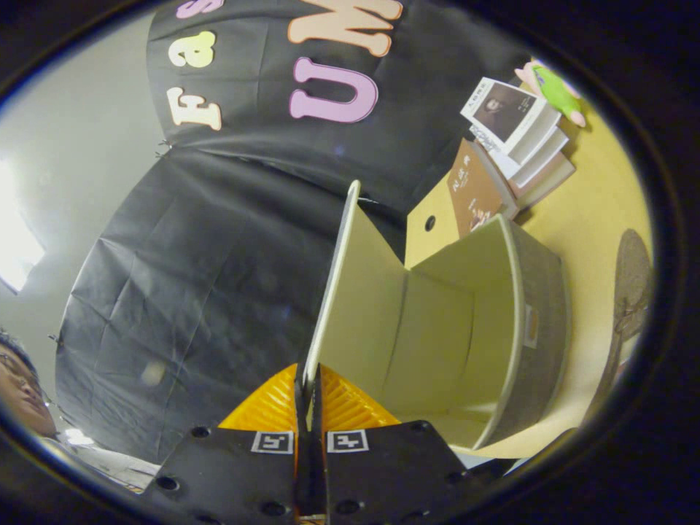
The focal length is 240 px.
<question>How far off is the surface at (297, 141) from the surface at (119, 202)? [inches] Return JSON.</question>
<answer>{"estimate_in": 43.0}</answer>
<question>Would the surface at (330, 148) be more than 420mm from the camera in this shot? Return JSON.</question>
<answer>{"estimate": true}</answer>
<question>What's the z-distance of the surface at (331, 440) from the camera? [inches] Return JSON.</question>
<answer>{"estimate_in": 2.4}</answer>
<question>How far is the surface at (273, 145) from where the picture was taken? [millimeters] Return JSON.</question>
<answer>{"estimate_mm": 958}</answer>
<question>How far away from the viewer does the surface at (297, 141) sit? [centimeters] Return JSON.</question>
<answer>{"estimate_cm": 91.6}</answer>
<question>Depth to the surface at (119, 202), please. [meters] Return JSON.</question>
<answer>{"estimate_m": 0.843}</answer>
